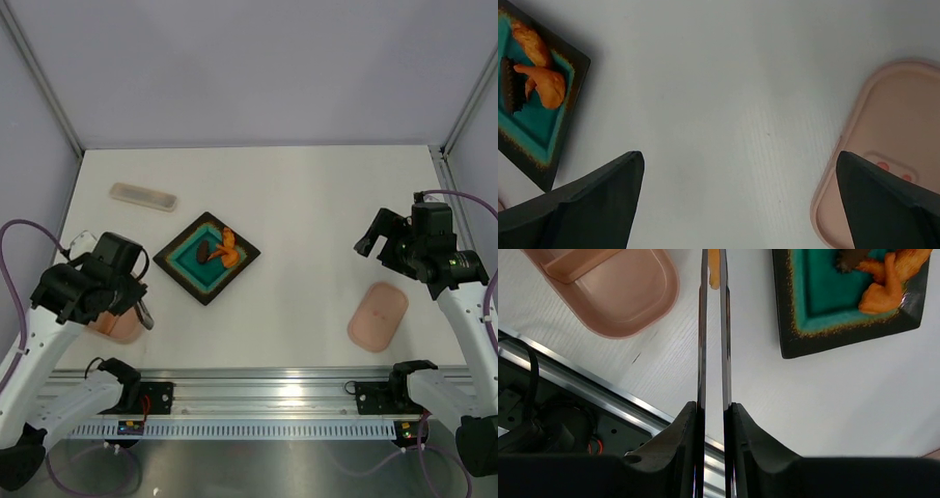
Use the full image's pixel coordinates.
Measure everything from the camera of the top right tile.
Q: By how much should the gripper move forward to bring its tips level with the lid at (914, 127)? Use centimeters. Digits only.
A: 9.2
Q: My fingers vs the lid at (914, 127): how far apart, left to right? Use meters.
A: right 0.145
